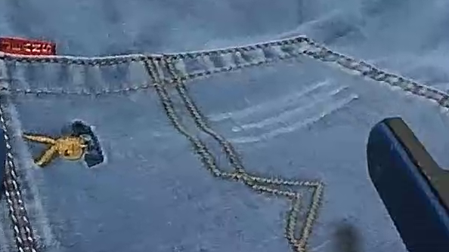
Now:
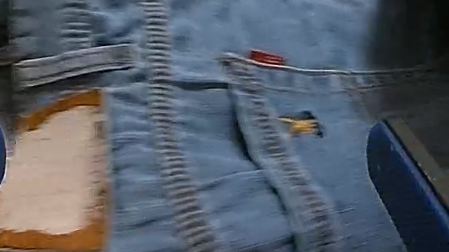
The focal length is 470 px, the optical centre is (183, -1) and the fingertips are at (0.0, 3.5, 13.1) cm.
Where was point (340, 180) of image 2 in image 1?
[112, 236]
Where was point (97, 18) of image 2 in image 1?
out of view
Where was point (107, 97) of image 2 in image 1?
out of view
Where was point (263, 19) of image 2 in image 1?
out of view
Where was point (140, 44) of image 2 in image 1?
out of view
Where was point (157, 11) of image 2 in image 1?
out of view
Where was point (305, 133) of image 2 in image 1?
[69, 158]
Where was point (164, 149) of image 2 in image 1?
out of view
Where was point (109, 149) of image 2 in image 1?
out of view
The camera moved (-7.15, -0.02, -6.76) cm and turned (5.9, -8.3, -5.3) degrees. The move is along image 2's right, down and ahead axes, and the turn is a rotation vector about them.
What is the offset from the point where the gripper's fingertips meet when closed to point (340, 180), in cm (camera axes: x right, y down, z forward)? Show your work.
Match in image 1: (112, 236)
Lens distortion: too large to triangulate
Depth by eye ≈ 17.2 cm
Right of the camera ≈ 6.3 cm
Down from the camera ≈ 7.3 cm
Offset = (right, down, depth) − fingertips = (6.3, 7.3, 17.2) − (0.0, 3.5, 13.1) = (6.3, 3.8, 4.1) cm
Between the fingers? no
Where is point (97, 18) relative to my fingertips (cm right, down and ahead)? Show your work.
Match in image 1: out of view, so can't triangulate
Depth by eye ≈ 21.1 cm
Right of the camera = (x − centre x) × depth / focal length = (97 − 183) × 21.1 / 470 = -3.9 cm
Down from the camera = (y − centre y) × depth / focal length = (18 − (-1)) × 21.1 / 470 = 0.9 cm
Offset = (right, down, depth) − fingertips = (-3.9, 0.9, 21.1) − (0.0, 3.5, 13.1) = (-3.9, -2.6, 8.0) cm
Between the fingers? no
